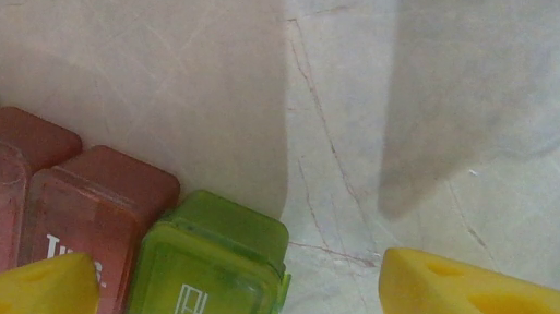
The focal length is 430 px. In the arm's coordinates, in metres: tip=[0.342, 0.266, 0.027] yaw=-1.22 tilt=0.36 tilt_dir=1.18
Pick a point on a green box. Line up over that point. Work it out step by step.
Green box: pixel (211, 279)
Spot straight below the gripper: (236, 273)
Offset right in the picture ≈ -0.002 m
Offset up in the picture ≈ 0.005 m
Picture right, in the arm's axes = (cos(yaw), sin(yaw)) = (cos(-1.22), sin(-1.22)) = (0.344, -0.939)
Picture up, in the arm's axes = (-sin(yaw), cos(yaw)) = (0.939, 0.344)
Move = offset right · picture right + offset up · picture up = -0.002 · (0.344, -0.939) + 0.005 · (0.939, 0.344) = (0.004, 0.004) m
Target = tip + move = (0.342, 0.266) + (0.004, 0.004) = (0.346, 0.270) m
Distance to move = √(0.004² + 0.004²) = 0.006 m
Lined up before moving (within 0.02 m)? 0.006 < 0.02, so yes
